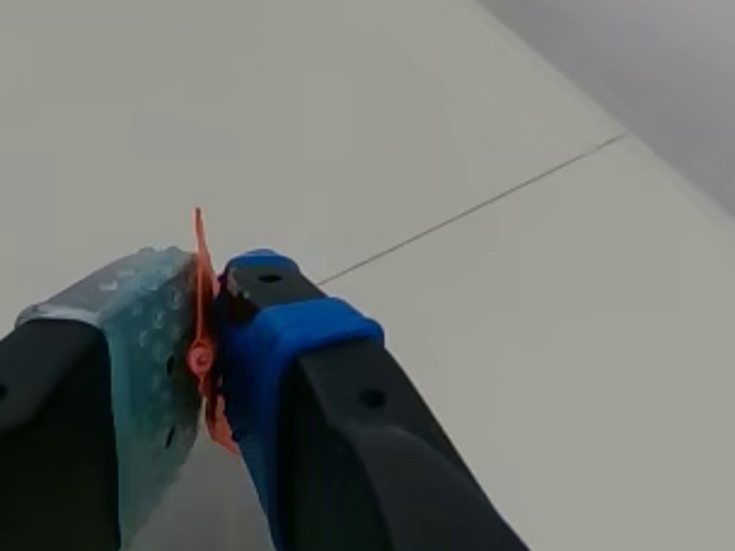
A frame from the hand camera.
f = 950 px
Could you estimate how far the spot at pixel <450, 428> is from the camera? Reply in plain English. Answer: Somewhere near 33.7 centimetres.
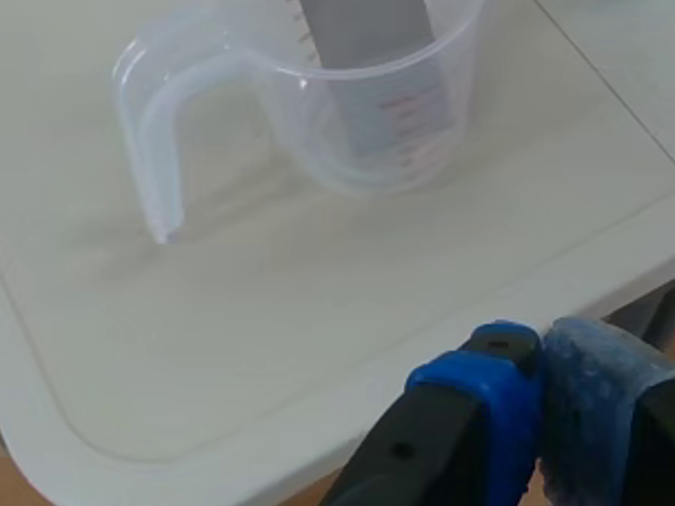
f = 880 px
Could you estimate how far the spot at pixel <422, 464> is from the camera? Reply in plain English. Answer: Somewhere near 9.0 centimetres.
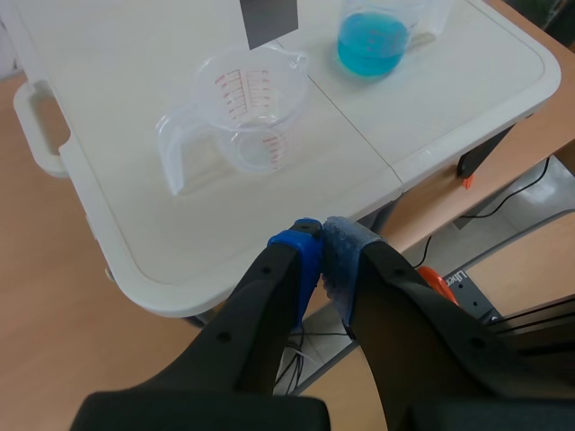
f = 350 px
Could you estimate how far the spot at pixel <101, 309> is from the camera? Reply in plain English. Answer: Somewhere near 50.0 centimetres.
